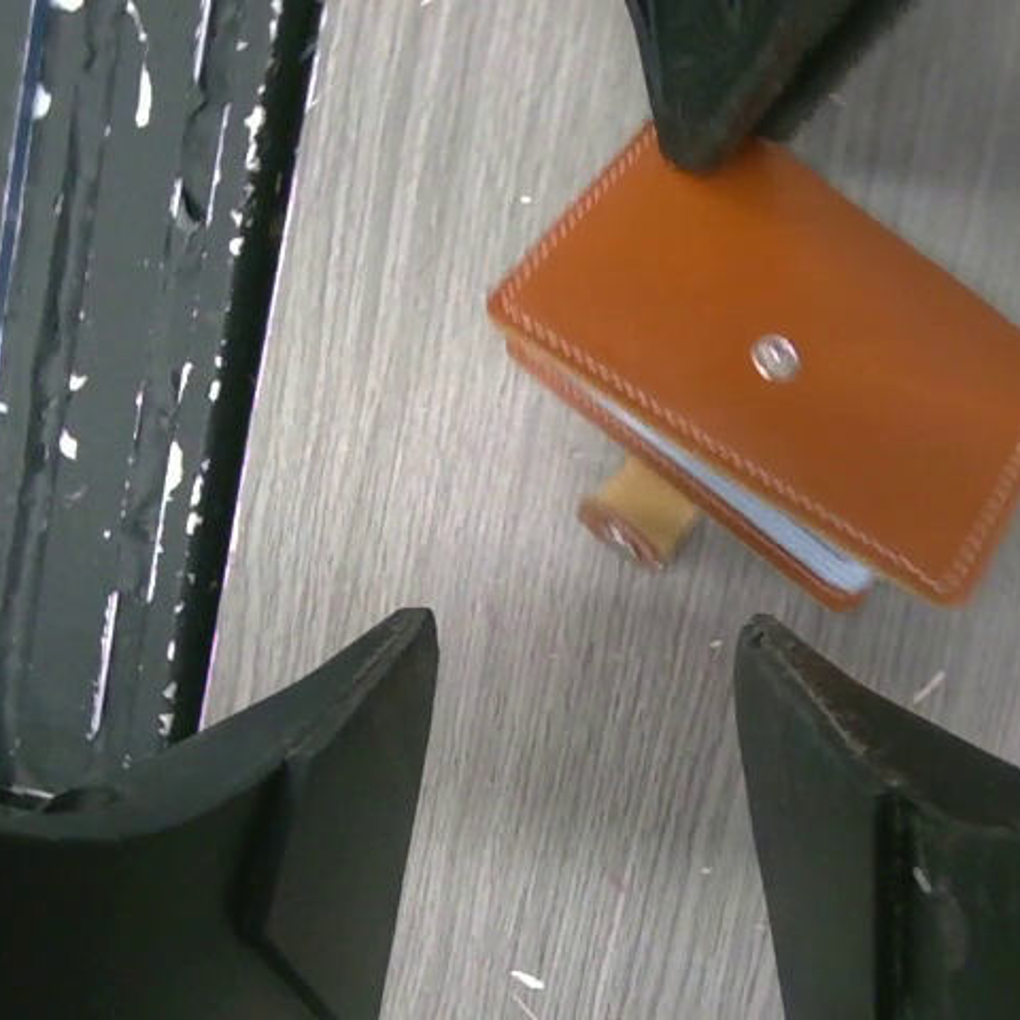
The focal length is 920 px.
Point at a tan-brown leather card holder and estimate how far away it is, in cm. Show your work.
Pixel: (768, 345)
Opposite edges: (576, 202), (1004, 528)
Size in the image = √((1004 - 576)² + (528 - 202)²) = 538 px
Actual size ≈ 10.2 cm
Depth = focal length × actual size / size in the image = 920 × 10.2 / 538 = 17.4 cm
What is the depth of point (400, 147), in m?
0.221
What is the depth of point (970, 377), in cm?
17.7
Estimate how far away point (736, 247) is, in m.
0.180
